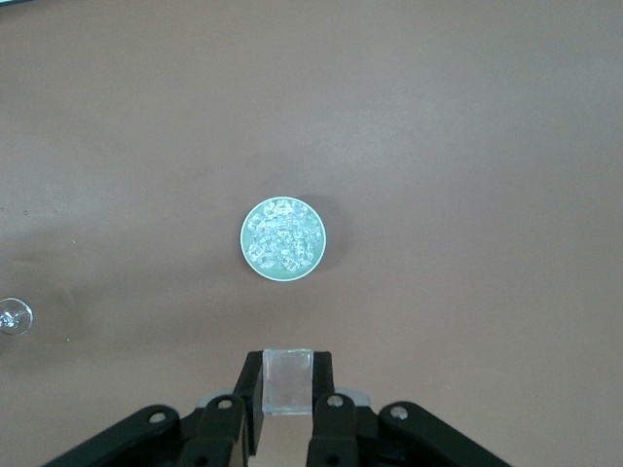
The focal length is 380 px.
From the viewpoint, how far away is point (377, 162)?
2.065 ft

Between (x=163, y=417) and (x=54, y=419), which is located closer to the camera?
(x=163, y=417)

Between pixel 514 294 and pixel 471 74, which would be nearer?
pixel 471 74

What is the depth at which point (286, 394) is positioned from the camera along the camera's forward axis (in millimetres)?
149

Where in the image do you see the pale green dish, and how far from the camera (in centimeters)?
(316, 256), 60.4 centimeters

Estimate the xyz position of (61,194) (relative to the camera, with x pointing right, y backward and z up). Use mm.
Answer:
(-430, -637, 70)

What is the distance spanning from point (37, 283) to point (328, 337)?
1.711 ft

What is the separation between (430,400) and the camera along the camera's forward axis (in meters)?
0.68

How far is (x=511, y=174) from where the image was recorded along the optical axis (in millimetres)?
631

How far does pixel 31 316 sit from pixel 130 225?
250 millimetres

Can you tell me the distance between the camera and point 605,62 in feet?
1.99

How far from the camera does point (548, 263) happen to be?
650 mm

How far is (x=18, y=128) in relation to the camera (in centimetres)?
62.3

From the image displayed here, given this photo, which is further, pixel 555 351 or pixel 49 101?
pixel 555 351

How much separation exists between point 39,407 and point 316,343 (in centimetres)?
52.5

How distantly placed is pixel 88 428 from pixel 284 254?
502mm

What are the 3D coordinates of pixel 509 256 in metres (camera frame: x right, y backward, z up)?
(0.339, -0.648, -0.037)

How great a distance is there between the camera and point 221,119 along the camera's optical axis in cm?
62.1
